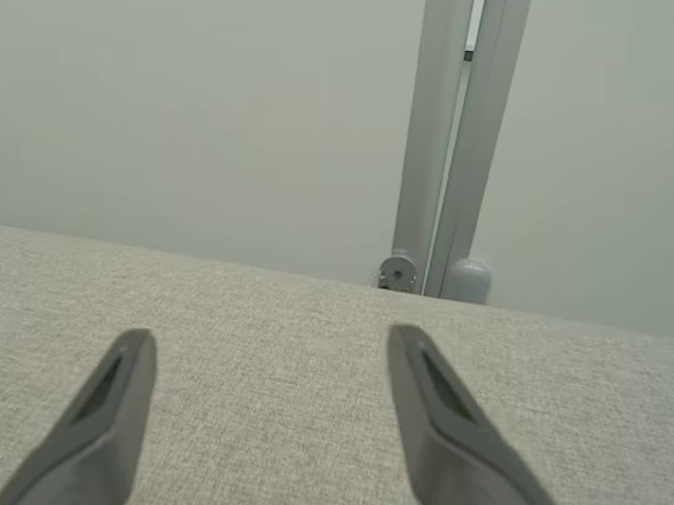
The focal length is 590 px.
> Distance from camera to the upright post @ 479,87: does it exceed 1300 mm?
no
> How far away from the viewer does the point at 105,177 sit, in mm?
613
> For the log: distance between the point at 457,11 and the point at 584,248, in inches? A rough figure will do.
9
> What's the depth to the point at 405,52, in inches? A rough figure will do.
20
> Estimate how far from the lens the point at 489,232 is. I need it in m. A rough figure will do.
0.57
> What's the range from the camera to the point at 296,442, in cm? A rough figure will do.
19
